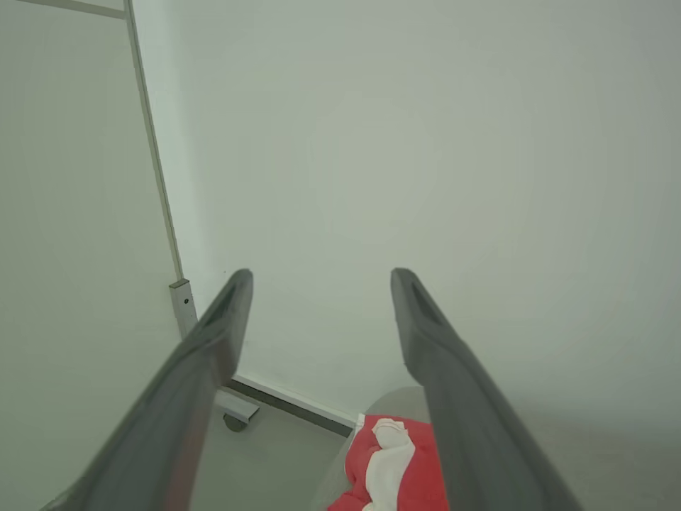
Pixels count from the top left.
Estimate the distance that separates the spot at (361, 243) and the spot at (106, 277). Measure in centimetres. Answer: ~48.7 centimetres
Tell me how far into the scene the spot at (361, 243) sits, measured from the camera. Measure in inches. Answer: ~24.2 inches
